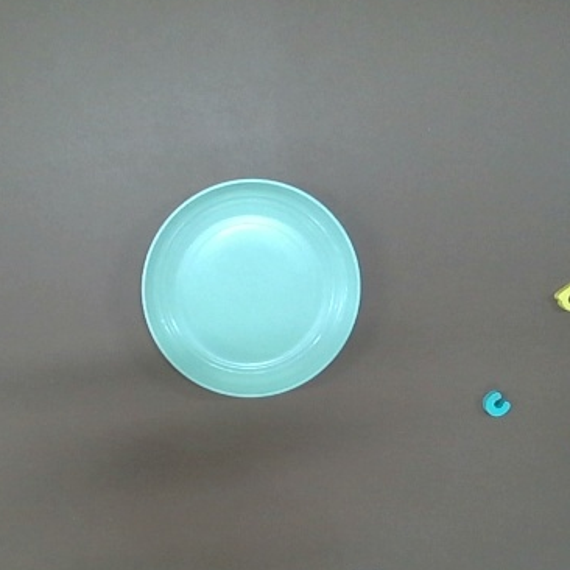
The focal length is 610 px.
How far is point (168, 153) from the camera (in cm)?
54.3
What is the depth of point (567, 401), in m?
0.599
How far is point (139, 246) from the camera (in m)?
0.559
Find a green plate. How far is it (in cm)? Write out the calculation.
Location: (251, 276)
Endpoints: (250, 179), (250, 396)
Apparent size = 396 - 179 = 217 px
True size ≈ 19.5 cm
Depth = focal length · true size / apparent size = 610 · 19.5 / 217 = 54.8 cm
